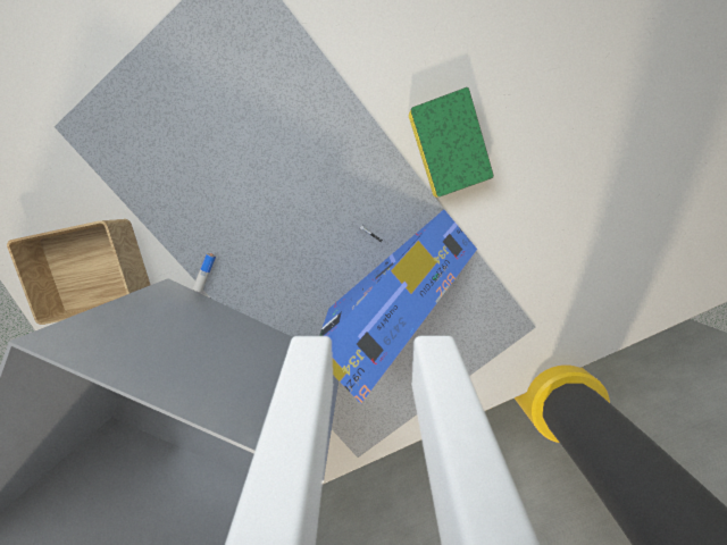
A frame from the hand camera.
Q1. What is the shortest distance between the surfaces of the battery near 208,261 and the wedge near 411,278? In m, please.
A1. 0.138 m

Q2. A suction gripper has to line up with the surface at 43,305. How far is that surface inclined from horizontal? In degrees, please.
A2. 90 degrees

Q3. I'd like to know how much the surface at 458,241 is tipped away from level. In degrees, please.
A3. 38 degrees

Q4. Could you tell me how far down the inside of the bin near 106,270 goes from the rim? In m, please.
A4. 0.039 m

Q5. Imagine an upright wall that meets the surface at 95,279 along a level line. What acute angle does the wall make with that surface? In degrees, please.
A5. 90 degrees

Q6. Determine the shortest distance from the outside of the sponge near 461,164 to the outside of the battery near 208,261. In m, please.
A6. 0.248 m

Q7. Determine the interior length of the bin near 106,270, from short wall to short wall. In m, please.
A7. 0.103 m

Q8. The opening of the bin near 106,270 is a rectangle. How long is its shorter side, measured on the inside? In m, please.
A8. 0.088 m

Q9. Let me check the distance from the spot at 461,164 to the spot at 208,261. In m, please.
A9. 0.288 m

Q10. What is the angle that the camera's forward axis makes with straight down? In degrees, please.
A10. 11 degrees

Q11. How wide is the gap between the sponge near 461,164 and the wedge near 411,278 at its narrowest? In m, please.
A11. 0.015 m

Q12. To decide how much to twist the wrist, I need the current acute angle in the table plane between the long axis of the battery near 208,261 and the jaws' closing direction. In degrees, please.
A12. 65 degrees

